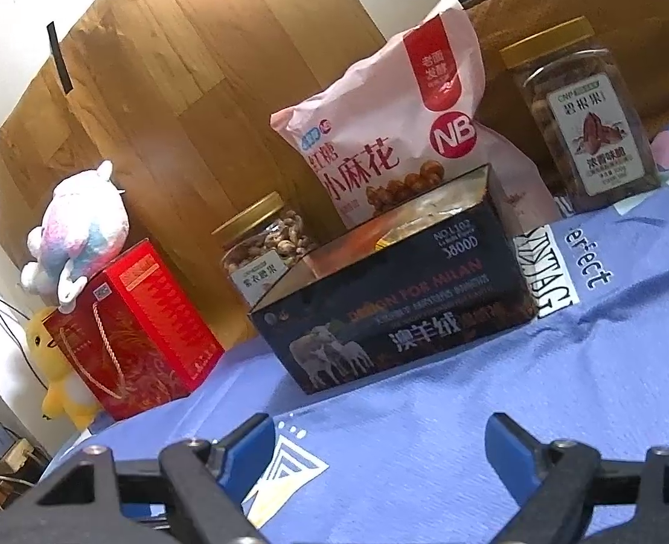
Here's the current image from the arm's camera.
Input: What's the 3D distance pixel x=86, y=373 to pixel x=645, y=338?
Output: Roughly 654 millimetres
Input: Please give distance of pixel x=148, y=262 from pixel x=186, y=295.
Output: Roughly 102 millimetres
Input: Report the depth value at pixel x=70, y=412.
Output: Roughly 644 millimetres
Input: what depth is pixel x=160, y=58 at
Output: Roughly 499 millimetres
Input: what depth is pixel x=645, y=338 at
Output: Roughly 187 millimetres
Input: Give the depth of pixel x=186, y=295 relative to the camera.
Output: Roughly 654 millimetres
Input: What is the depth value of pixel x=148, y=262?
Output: Roughly 569 millimetres
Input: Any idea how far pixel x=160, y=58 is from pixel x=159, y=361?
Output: Roughly 386 millimetres
